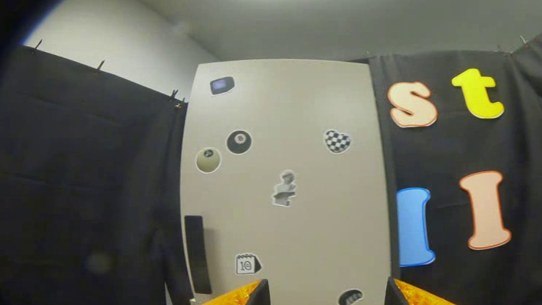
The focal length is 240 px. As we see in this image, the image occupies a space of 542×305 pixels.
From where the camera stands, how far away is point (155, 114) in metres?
1.155

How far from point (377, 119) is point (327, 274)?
347 mm

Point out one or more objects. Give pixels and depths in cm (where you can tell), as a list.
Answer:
- checkered heart [336,141]: 42.1 cm
- pale plain wall [114,32]
- dark vertical handle [196,254]
- shoe cabinet [290,223]: 37.7 cm

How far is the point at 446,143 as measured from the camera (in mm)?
755

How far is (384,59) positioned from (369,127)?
0.830 metres

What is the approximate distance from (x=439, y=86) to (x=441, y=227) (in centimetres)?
70.2

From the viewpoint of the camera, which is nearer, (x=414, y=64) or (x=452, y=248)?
(x=452, y=248)

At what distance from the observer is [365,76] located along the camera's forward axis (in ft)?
1.548

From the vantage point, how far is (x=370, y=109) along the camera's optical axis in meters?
0.442

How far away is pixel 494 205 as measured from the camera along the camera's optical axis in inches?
22.72

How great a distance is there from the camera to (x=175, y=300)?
82.4 centimetres

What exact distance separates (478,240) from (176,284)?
4.168ft

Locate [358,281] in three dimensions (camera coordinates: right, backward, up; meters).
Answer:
(0.141, -0.335, -0.254)

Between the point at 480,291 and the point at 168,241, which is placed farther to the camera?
the point at 168,241

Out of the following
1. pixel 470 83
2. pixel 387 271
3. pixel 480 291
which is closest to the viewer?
pixel 387 271

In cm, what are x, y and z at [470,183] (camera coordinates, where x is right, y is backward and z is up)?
(72.9, -65.8, -10.7)

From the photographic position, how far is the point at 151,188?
102.3 centimetres

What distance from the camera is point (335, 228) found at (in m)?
0.370
